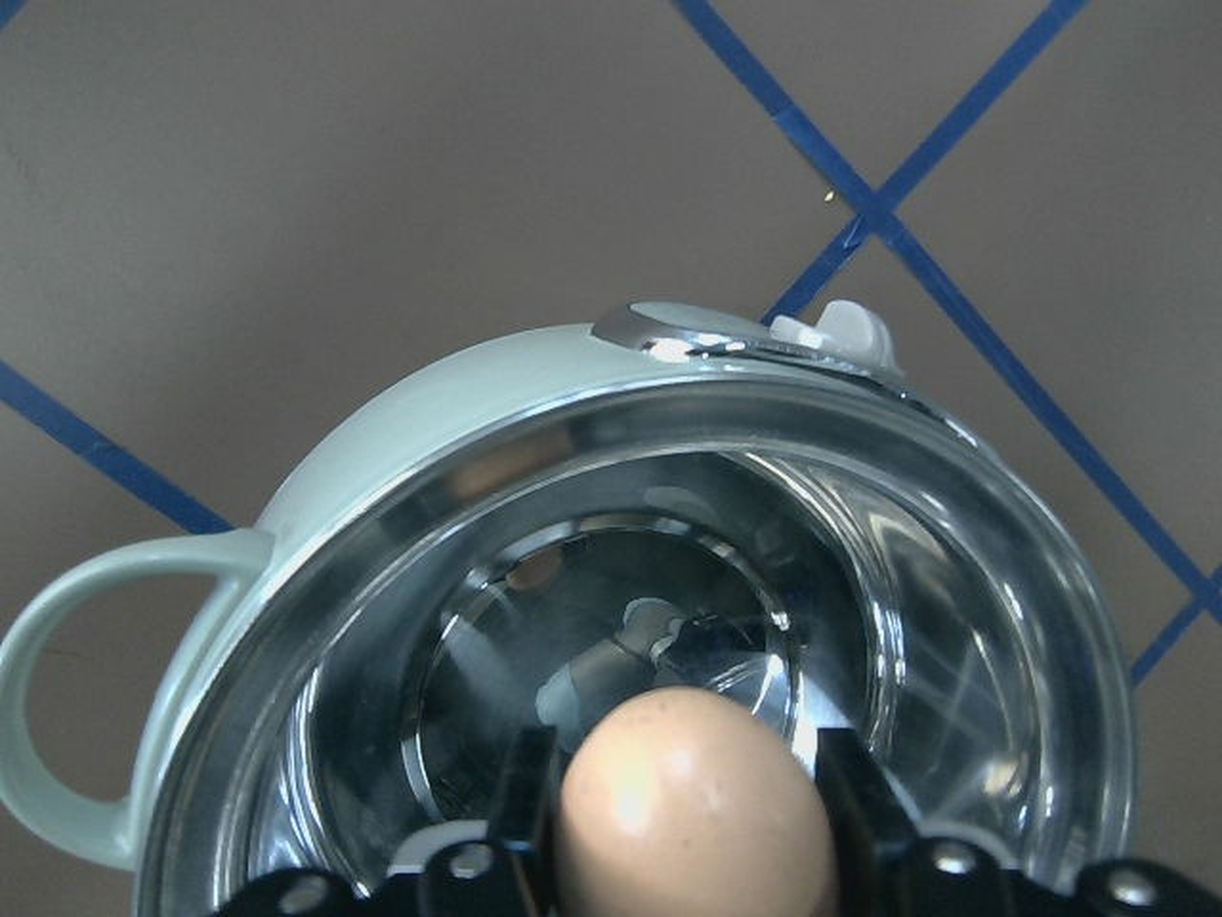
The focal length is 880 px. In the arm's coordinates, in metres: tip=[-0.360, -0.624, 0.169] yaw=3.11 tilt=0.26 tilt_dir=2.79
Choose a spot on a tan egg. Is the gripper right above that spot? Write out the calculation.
Tan egg: pixel (694, 816)
Going straight down, the gripper lands at: (562, 580)
Error right in the image ≈ -0.009 m (measured parallel to the ground, though from here the point appears right of the landing spot)
Error up in the image ≈ 0.013 m (measured parallel to the ground, though from here the point appears below the landing spot)
Image right, in the arm's axes = (cos(yaw), sin(yaw)) = (cos(3.11), sin(3.11)) = (-1.000, 0.032)
Image up, in the arm's axes = (-sin(yaw), cos(yaw)) = (-0.032, -1.000)
Move = error right × image right + error up × image up = -0.009 × (-1.000, 0.032) + 0.013 × (-0.032, -1.000) = (0.009, -0.013) m
New position = tip + move = (-0.360, -0.624) + (0.009, -0.013) = (-0.351, -0.637) m
Distance to move = √(0.009² + (-0.013)²) = 0.016 m
Lined up (within 0.02 m)? 0.016 < 0.02, so yes
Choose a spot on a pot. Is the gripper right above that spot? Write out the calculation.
Pot: pixel (579, 516)
Going straight down, the gripper lands at: (562, 580)
Error right in the image ≈ 0.005 m
Error up in the image ≈ 0.019 m
Image right, in the arm's axes = (cos(yaw), sin(yaw)) = (cos(3.11), sin(3.11)) = (-1.000, 0.032)
Image up, in the arm's axes = (-sin(yaw), cos(yaw)) = (-0.032, -1.000)
Move = error right × image right + error up × image up = 0.005 × (-1.000, 0.032) + 0.019 × (-0.032, -1.000) = (-0.006, -0.019) m
New position = tip + move = (-0.360, -0.624) + (-0.006, -0.019) = (-0.366, -0.643) m
Distance to move = √((-0.006)² + (-0.019)²) = 0.01992 m
Lined up (within 0.02 m)? 0.01992 < 0.02, so yes
